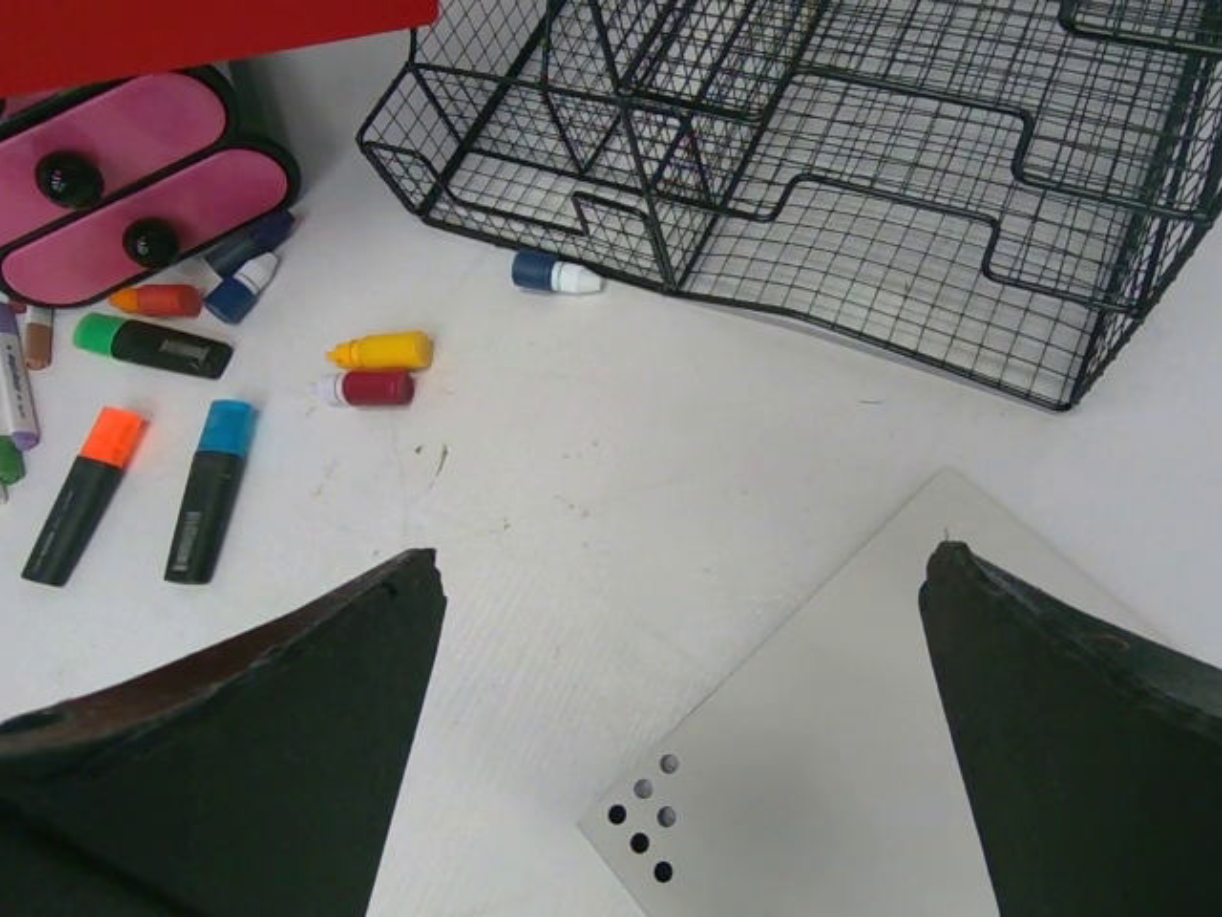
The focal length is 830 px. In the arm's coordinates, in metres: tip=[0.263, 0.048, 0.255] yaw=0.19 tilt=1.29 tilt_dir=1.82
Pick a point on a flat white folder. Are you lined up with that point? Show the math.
Flat white folder: at (833, 725)
Where the gripper would land, going straight down: (781, 713)
Error right in the image ≈ 0.022 m
Error up in the image ≈ -0.005 m
Image right, in the arm's axes = (cos(yaw), sin(yaw)) = (cos(0.19), sin(0.19)) = (0.982, 0.189)
Image up, in the arm's axes = (-sin(yaw), cos(yaw)) = (-0.189, 0.982)
Move = error right · image right + error up · image up = 0.022 · (0.982, 0.189) + (-0.005) · (-0.189, 0.982) = (0.023, -0.001) m
Target = tip + move = (0.263, 0.048) + (0.023, -0.001) = (0.286, 0.047) m
Distance to move = √(0.023² + (-0.001)²) = 0.023 m
Lined up (within 0.02 m)? 0.023 ≥ 0.02, so no
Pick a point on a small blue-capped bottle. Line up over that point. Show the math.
Small blue-capped bottle: at (556, 274)
Where the gripper would land, going straight down: (781, 713)
Error right in the image ≈ -0.117 m
Error up in the image ≈ 0.242 m
Image right, in the arm's axes = (cos(yaw), sin(yaw)) = (cos(0.19), sin(0.19)) = (0.982, 0.189)
Image up, in the arm's axes = (-sin(yaw), cos(yaw)) = (-0.189, 0.982)
Move = error right · image right + error up · image up = -0.117 · (0.982, 0.189) + 0.242 · (-0.189, 0.982) = (-0.161, 0.216) m
Target = tip + move = (0.263, 0.048) + (-0.161, 0.216) = (0.102, 0.264) m
Distance to move = √((-0.161)² + 0.216²) = 0.269 m
Lined up to begin with (within 0.02 m)? 0.269 ≥ 0.02, so no
